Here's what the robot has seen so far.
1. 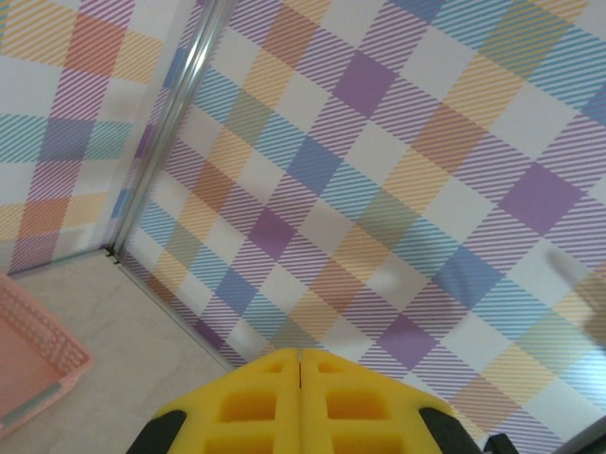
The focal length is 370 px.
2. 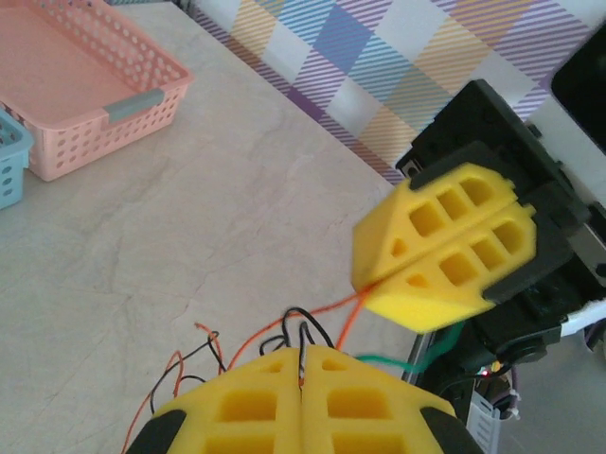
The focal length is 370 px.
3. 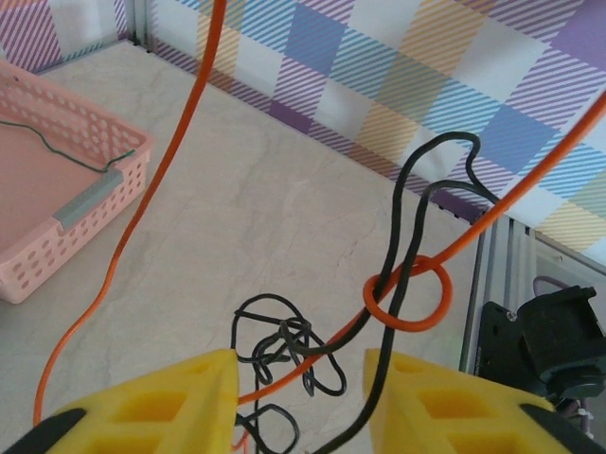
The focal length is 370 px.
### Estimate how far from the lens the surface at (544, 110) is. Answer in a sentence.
I'd say 20.7 inches.

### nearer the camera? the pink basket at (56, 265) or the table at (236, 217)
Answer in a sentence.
The nearer one is the pink basket.

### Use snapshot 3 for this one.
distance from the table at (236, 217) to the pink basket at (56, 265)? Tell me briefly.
8.0 inches or so.

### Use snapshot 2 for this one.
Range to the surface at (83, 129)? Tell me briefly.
Around 14.1 inches.

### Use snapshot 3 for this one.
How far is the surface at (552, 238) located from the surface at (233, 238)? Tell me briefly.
Just about 21.8 inches.

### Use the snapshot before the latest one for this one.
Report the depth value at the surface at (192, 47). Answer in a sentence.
It's roughly 25.9 inches from the lens.

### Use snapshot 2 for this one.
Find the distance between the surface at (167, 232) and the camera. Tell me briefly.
About 16.1 inches.

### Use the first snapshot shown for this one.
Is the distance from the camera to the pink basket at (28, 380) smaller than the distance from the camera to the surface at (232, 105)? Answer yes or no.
yes

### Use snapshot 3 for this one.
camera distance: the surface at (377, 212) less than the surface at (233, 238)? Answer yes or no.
no

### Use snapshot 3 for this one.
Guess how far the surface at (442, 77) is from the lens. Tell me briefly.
Roughly 21.9 inches.

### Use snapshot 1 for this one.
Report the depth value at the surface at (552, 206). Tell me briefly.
Close to 23.1 inches.

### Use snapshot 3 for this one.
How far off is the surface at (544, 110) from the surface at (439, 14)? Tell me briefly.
Approximately 8.0 inches.

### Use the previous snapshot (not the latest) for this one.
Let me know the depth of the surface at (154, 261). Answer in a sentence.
It's about 15.1 inches away.

